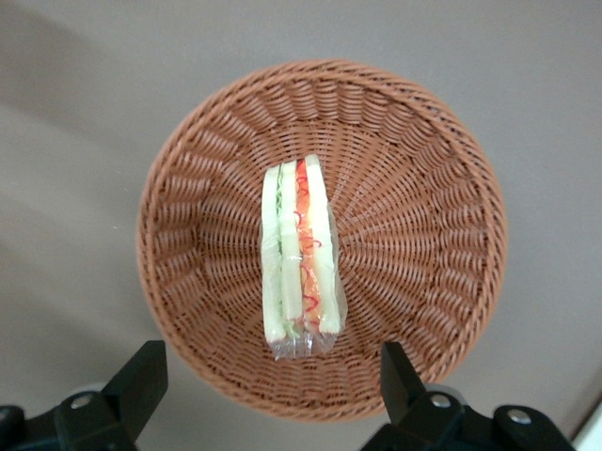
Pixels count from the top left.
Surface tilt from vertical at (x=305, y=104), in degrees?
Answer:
27
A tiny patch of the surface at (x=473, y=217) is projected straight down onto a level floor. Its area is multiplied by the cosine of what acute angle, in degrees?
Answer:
62
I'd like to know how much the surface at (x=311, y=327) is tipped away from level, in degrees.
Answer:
19
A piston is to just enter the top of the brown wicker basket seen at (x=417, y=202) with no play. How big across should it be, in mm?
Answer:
273
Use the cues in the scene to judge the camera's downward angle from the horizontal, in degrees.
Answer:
82
